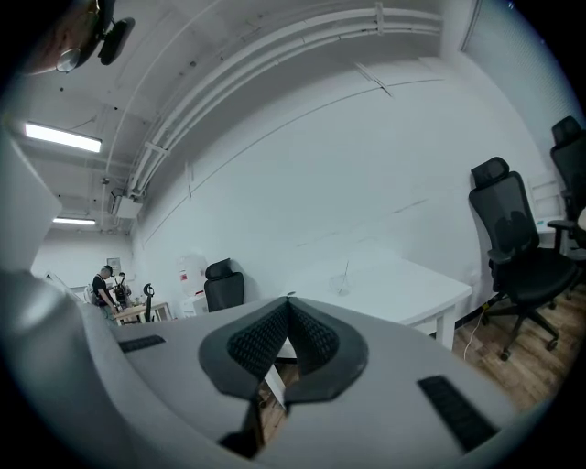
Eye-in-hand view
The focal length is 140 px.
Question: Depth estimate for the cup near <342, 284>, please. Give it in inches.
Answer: 25.4 inches.

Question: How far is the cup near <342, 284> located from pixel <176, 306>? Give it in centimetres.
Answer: 272.4 centimetres.

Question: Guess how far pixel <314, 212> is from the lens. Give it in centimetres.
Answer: 101.2 centimetres.

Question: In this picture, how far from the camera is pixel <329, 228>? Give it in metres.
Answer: 0.971 metres.

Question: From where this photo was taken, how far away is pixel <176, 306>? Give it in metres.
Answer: 1.789 metres.

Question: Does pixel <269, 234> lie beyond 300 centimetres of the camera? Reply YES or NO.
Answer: NO.

